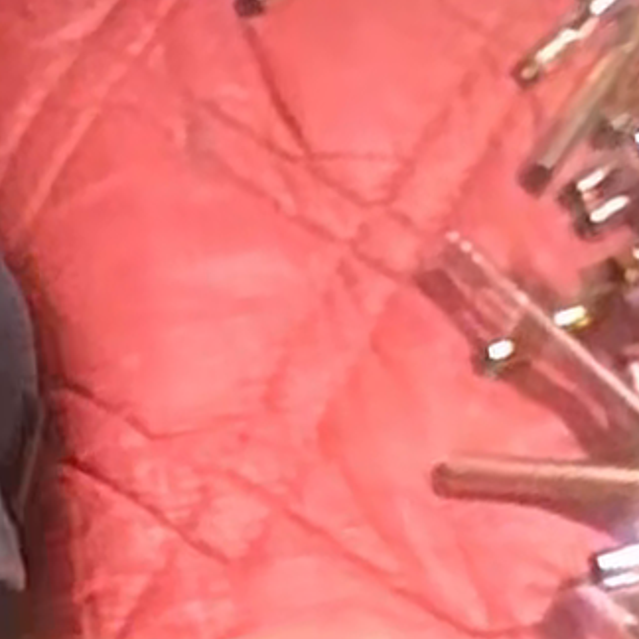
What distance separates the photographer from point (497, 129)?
0.49m

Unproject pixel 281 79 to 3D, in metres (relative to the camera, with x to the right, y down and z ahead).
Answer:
(-0.012, -0.075, 0.484)

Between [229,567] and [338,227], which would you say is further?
[338,227]

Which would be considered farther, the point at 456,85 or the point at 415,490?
the point at 456,85

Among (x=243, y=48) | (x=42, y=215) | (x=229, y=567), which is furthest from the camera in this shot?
(x=243, y=48)

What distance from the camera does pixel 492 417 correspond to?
0.44 m

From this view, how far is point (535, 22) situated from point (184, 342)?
0.17 meters

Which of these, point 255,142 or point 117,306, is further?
point 255,142

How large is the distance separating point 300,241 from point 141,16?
0.317 ft

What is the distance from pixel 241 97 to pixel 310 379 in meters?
0.10

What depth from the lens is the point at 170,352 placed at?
1.387 ft

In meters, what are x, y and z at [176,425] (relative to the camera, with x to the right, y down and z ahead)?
(-0.038, 0.028, 0.412)

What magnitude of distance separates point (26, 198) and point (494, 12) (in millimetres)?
172

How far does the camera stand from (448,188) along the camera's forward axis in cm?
47.9

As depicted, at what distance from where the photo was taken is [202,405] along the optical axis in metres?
0.42

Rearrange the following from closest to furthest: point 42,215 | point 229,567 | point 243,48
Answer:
1. point 229,567
2. point 42,215
3. point 243,48

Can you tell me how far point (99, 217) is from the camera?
44.3 cm

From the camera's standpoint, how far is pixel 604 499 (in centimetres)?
41.9

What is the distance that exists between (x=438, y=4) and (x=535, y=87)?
0.04 meters

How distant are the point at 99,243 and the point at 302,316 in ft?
0.20

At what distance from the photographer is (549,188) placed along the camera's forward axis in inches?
18.79

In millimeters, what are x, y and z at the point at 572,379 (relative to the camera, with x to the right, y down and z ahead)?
(70, 16, 445)

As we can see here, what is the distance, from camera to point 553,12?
51.4cm
